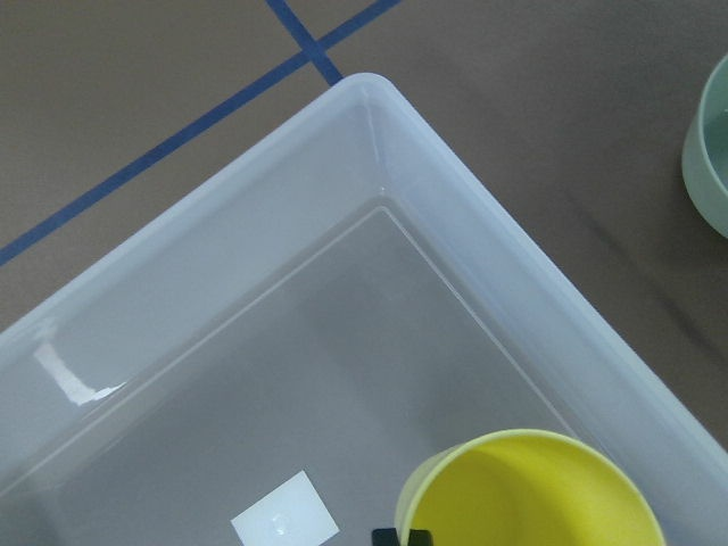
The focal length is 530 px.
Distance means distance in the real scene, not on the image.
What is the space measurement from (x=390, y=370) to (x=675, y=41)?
0.249 m

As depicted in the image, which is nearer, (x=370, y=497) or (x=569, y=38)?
(x=370, y=497)

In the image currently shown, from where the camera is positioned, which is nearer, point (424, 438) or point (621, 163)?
point (424, 438)

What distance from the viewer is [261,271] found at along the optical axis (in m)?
0.291

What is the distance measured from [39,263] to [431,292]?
0.233 meters

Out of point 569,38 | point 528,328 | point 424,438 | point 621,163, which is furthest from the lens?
point 569,38

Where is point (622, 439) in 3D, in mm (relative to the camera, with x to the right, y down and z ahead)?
(110, 70, 225)

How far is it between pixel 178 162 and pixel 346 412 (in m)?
0.180

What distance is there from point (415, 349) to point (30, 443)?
0.211 m

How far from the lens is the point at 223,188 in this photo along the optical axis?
207 mm

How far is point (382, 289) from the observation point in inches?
11.34

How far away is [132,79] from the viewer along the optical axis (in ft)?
1.108

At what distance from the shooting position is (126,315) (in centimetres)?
23.8

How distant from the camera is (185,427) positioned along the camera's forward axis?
0.282 m

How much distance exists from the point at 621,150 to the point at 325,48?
184 mm

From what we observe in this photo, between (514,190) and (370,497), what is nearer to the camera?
(370,497)

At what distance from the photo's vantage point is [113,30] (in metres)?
0.348

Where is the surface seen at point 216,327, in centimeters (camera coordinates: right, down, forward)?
(-8.2, 2.8, 29.3)

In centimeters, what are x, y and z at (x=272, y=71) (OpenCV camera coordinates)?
(-5.7, -12.7, 32.8)

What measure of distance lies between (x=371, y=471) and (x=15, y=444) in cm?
18.4

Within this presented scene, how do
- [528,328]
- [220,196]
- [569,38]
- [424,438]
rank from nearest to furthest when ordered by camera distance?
[220,196] < [528,328] < [424,438] < [569,38]

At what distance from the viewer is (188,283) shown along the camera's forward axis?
251 millimetres

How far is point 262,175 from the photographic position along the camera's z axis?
0.217 meters
